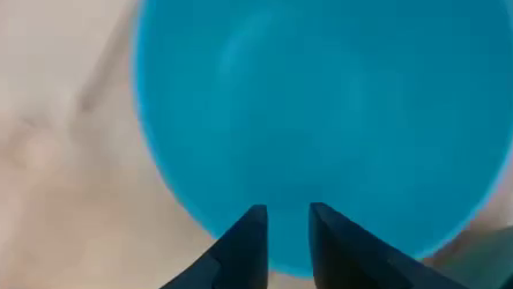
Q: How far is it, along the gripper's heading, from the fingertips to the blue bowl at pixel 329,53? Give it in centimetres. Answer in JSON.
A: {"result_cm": 10.3}
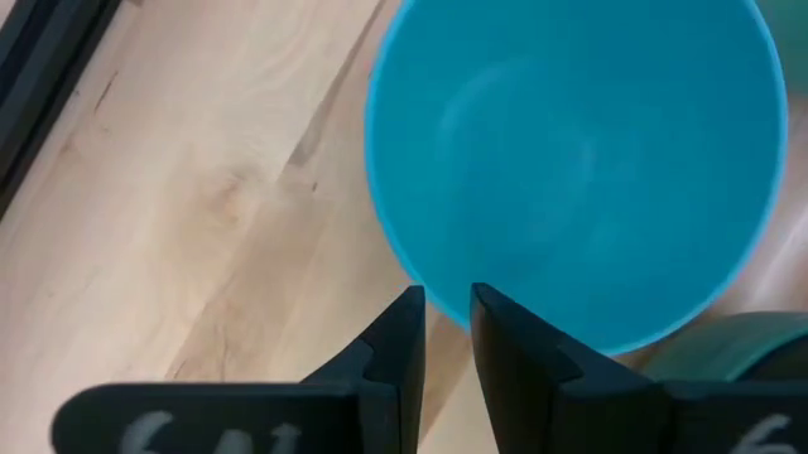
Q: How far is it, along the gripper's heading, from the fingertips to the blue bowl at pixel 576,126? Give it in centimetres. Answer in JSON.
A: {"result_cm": 10.9}
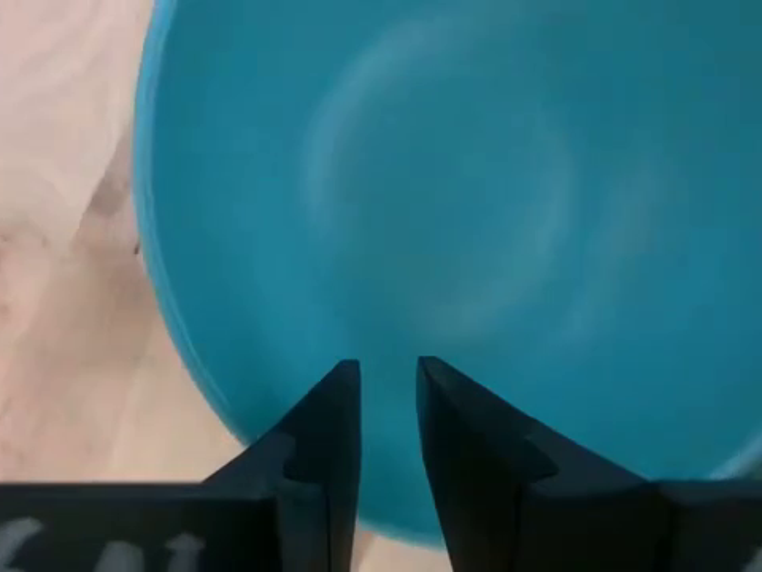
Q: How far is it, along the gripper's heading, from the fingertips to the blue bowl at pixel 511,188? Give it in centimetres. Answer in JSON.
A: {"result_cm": 5.5}
